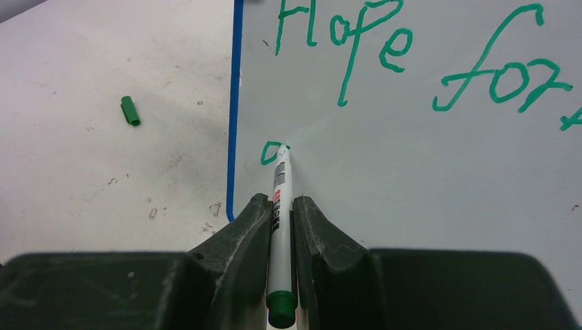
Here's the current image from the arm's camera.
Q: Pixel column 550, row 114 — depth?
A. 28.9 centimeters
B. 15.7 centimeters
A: B. 15.7 centimeters
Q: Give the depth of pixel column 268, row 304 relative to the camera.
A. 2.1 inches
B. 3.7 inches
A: B. 3.7 inches
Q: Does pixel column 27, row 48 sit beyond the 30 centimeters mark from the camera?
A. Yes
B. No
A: A. Yes
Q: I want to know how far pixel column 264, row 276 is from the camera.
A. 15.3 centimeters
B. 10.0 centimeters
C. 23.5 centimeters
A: B. 10.0 centimeters
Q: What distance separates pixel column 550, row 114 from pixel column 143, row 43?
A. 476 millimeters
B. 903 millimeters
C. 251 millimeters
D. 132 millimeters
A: A. 476 millimeters
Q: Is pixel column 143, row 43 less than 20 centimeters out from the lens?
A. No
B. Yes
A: A. No
